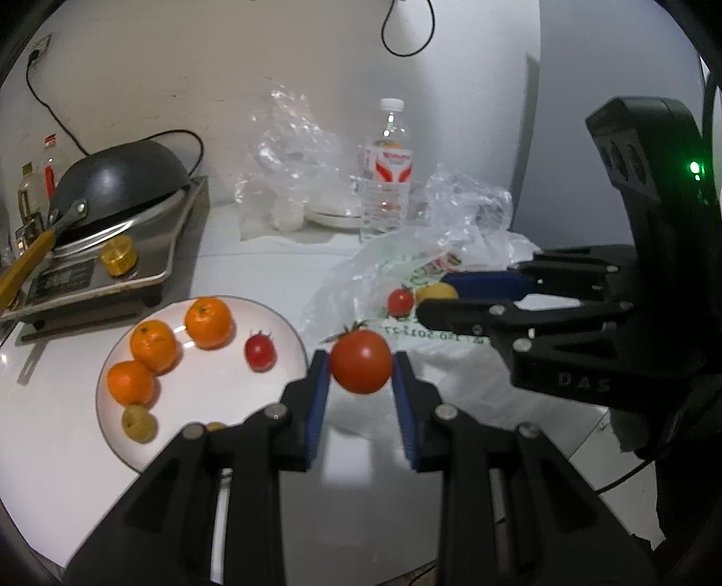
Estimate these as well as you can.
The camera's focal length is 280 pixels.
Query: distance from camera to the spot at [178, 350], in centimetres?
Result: I'd estimate 19.4 centimetres.
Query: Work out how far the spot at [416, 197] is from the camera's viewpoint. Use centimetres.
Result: About 37.2 centimetres.
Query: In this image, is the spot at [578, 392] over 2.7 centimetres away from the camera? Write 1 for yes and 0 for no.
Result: 1
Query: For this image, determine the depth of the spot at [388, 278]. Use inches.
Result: Close to 11.7 inches.
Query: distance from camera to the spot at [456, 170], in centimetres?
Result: That's 34.6 centimetres.
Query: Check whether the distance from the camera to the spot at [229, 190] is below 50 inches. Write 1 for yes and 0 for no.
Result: 1
